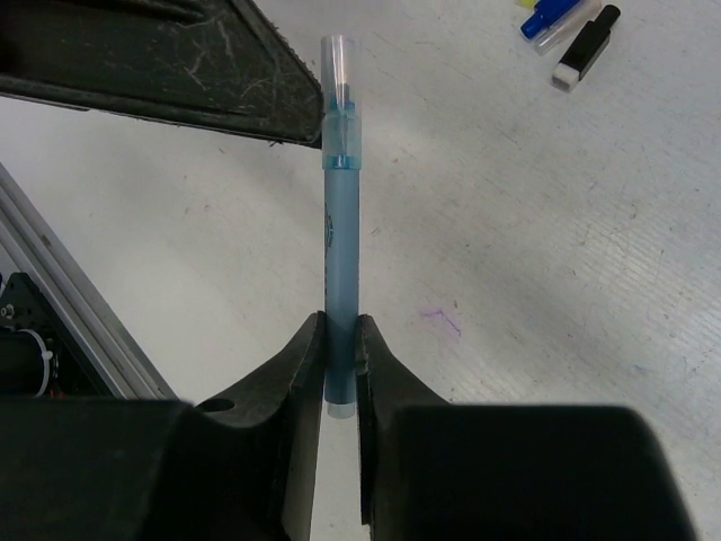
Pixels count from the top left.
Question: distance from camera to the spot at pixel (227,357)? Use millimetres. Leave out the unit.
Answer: 327

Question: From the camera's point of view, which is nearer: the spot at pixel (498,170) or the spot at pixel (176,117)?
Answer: spot at pixel (176,117)

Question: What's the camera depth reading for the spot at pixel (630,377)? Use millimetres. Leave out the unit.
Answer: 215

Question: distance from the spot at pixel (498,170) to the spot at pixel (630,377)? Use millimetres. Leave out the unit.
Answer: 125

